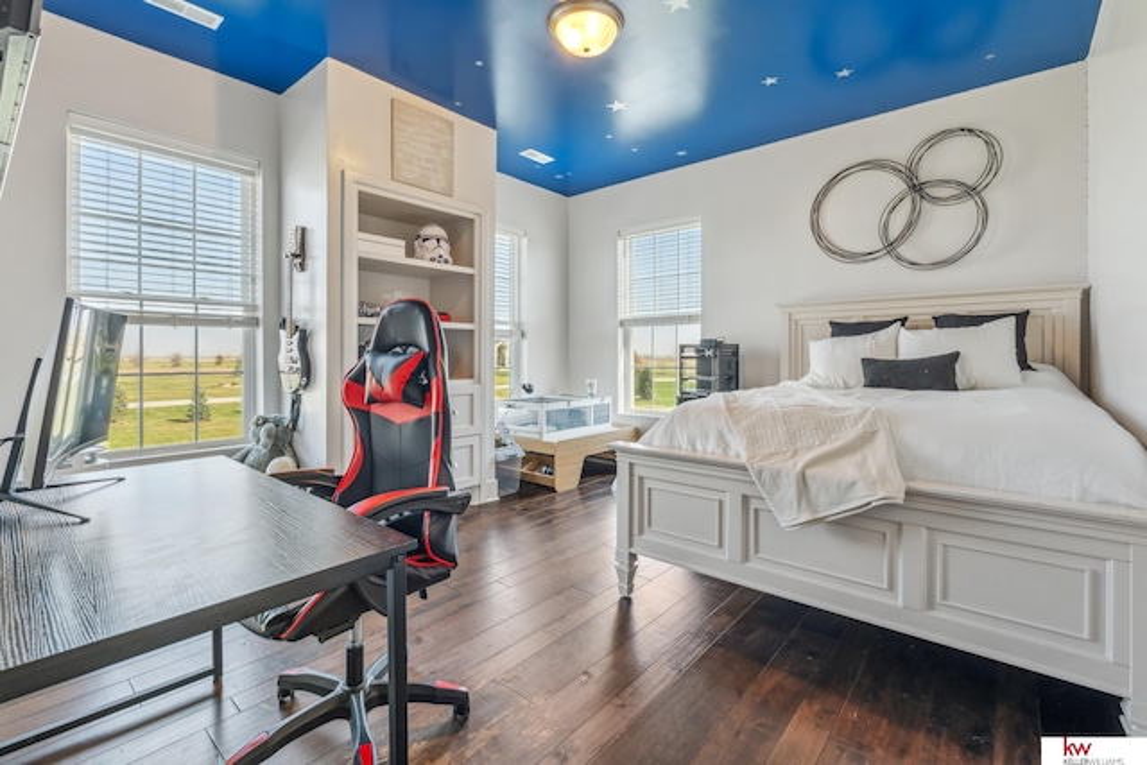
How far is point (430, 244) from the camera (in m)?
3.752
